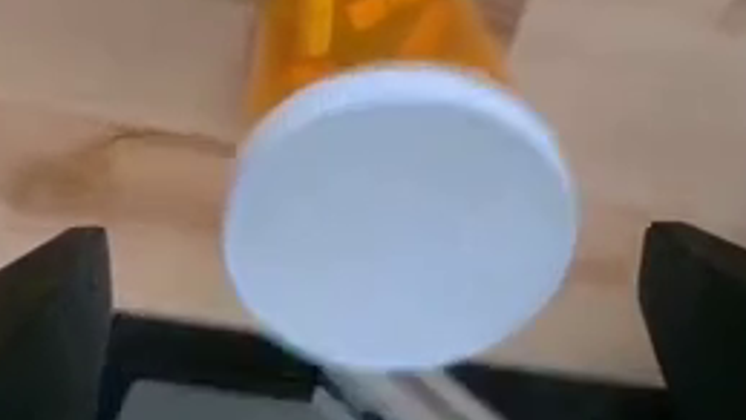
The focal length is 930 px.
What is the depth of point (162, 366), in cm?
21.8
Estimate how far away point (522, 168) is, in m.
0.111
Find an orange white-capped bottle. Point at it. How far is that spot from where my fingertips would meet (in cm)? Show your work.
Where the fingertips would meet: at (394, 262), depth ≈ 10.9 cm
Orange white-capped bottle: at (401, 214), depth ≈ 11.5 cm
Forward = object depth - fingertip depth = 11.5 - 10.9 = 0.6 cm
Right of the fingertips ≈ 0.2 cm
Down from the fingertips ≈ -0.5 cm
Straight-line distance = √(forward² + right² + down²) = √(0.6² + 0.2² + (-0.5)²) = 0.8 cm
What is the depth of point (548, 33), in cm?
17.5
